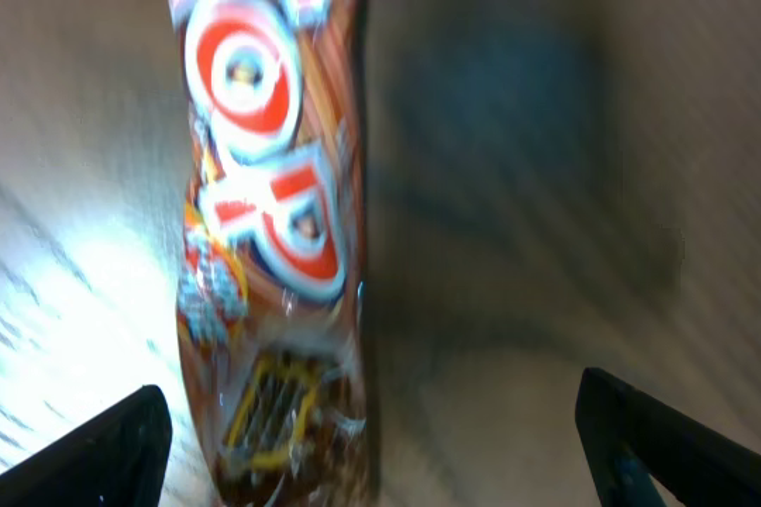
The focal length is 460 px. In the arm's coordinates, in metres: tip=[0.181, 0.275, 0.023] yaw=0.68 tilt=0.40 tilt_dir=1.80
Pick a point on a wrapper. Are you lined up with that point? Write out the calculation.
Wrapper: pixel (268, 304)
Spot straight below the gripper: (350, 392)
Offset right in the picture ≈ -0.019 m
Offset up in the picture ≈ 0.023 m
Picture right, in the arm's axes = (cos(yaw), sin(yaw)) = (cos(0.68), sin(0.68)) = (0.778, 0.629)
Picture up, in the arm's axes = (-sin(yaw), cos(yaw)) = (-0.629, 0.778)
Move = offset right * picture right + offset up * picture up = -0.019 * (0.778, 0.629) + 0.023 * (-0.629, 0.778) = (-0.029, 0.006) m
New position = tip + move = (0.181, 0.275) + (-0.029, 0.006) = (0.152, 0.281) m
Length of the move = sqrt((-0.029)^2 + 0.006^2) = 0.030 m
Lined up (within 0.02 m)? 0.030 >= 0.02, so no
